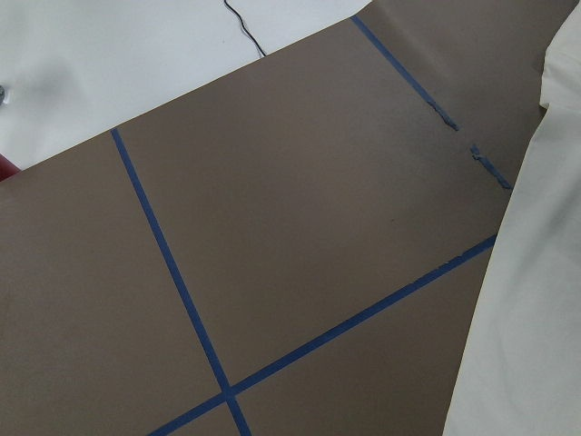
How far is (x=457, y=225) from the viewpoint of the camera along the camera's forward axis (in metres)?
0.500

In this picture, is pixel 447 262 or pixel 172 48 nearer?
pixel 447 262

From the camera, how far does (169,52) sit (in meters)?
0.800

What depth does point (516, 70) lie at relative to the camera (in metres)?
0.586

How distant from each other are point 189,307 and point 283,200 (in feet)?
0.565

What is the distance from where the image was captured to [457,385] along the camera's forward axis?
429mm

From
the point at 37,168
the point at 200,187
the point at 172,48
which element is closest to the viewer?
the point at 200,187

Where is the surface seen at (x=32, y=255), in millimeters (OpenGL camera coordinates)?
(-326, -44, -531)

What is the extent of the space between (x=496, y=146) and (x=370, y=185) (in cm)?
16.9

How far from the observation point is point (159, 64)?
31.04 inches

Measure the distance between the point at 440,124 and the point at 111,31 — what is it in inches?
26.39

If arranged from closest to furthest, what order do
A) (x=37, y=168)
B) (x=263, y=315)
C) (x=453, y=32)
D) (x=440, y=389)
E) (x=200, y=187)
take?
(x=440, y=389)
(x=263, y=315)
(x=200, y=187)
(x=37, y=168)
(x=453, y=32)

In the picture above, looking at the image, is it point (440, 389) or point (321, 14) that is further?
point (321, 14)

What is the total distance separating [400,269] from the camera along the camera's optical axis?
1.589 feet

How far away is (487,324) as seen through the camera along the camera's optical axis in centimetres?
45.1

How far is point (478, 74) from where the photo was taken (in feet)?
1.929

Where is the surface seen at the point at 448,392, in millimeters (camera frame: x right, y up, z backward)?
(159, -175, -427)

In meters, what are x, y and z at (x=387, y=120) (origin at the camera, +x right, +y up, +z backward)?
(0.130, 0.135, -0.570)

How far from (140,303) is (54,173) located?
9.31 inches

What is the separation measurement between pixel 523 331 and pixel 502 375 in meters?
0.053

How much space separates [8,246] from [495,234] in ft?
1.973

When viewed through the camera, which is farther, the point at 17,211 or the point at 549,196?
the point at 17,211

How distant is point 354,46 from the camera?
628mm
